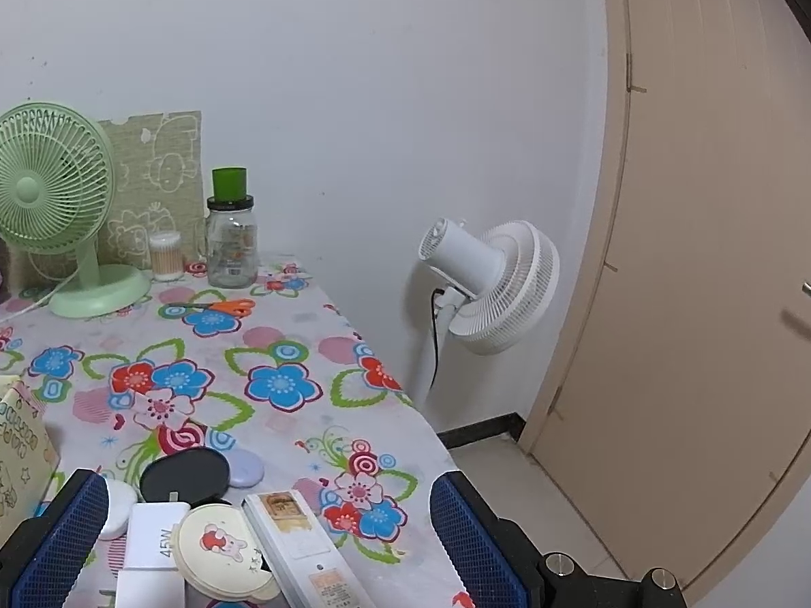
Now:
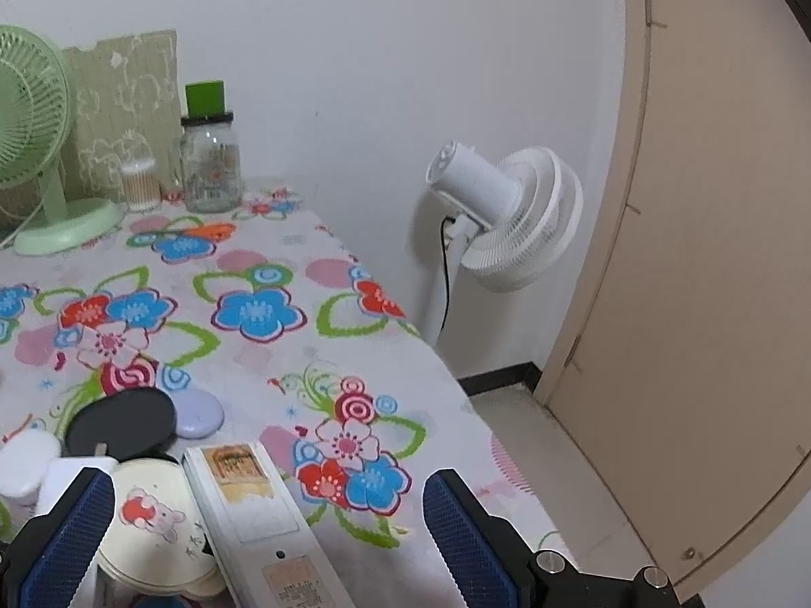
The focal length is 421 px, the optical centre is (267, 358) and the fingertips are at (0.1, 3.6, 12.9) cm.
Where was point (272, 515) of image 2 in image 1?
[311, 541]
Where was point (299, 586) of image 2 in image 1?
[334, 587]
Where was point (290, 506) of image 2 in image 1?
[323, 535]
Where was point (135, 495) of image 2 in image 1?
[209, 530]
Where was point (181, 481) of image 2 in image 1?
[241, 519]
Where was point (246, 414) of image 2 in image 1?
[280, 469]
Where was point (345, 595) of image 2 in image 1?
[364, 593]
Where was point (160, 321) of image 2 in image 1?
[201, 390]
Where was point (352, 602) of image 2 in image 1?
[369, 599]
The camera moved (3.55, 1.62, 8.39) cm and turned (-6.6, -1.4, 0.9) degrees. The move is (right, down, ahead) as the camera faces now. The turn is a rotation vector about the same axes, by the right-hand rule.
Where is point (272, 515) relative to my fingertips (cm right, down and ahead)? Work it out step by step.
Same point in image 1: (311, 541)
Lens distortion: too large to triangulate
Depth ≈ 18.8 cm
Right of the camera ≈ 0.2 cm
Down from the camera ≈ 7.4 cm
Offset = (right, down, depth) - fingertips = (0.2, 7.4, 18.8) - (0.1, 3.6, 12.9) = (0.1, 3.8, 5.9) cm
Is that point where the fingertips would close? no
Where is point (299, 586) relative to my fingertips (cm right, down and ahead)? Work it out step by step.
Same point in image 1: (334, 587)
Lens distortion: too large to triangulate
Depth ≈ 16.2 cm
Right of the camera ≈ 1.4 cm
Down from the camera ≈ 9.8 cm
Offset = (right, down, depth) - fingertips = (1.4, 9.8, 16.2) - (0.1, 3.6, 12.9) = (1.3, 6.2, 3.3) cm
Is that point where the fingertips would close? no
